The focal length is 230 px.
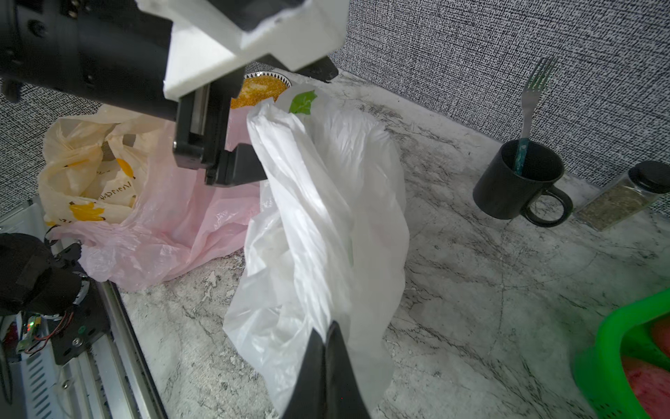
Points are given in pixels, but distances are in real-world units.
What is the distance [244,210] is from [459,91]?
529mm

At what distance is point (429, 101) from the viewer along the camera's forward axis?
1.954 feet

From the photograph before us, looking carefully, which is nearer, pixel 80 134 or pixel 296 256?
pixel 296 256

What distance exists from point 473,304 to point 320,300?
34.9 cm

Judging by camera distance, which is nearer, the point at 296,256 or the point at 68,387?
the point at 296,256

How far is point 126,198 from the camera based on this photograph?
43.2cm

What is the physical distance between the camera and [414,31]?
1.767 feet

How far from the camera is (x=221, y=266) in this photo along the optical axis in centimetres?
41.4

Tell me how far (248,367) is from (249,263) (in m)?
0.26

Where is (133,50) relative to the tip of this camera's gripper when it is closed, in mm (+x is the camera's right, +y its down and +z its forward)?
(-90, -117, 14)

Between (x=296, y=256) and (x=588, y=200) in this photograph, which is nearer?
(x=296, y=256)

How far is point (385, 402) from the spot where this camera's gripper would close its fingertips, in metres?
0.28

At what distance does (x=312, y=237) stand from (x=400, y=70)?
2.107 feet

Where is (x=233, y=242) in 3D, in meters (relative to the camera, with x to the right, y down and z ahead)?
(-0.154, 0.060, 0.388)

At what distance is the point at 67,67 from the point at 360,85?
2.163 feet

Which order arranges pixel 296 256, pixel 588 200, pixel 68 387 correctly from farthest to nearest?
pixel 588 200 > pixel 68 387 > pixel 296 256

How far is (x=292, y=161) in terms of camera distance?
0.362ft

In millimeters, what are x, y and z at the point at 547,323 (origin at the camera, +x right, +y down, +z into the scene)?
(306, 156, 323)

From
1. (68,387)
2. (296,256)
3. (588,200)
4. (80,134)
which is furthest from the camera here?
(80,134)

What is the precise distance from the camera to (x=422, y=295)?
35.7 cm

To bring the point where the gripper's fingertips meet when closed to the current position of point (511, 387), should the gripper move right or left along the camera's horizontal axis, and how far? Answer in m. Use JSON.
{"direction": "right", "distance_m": 0.230}

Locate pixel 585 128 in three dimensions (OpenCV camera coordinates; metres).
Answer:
(0.465, -0.124, 0.417)

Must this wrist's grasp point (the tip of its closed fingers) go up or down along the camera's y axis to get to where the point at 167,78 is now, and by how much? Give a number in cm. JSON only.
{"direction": "up", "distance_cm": 9.6}

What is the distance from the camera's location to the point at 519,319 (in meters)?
0.33

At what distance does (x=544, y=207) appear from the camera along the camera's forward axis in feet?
1.36

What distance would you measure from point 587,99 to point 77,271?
3.089ft

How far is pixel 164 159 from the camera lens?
40.0 centimetres
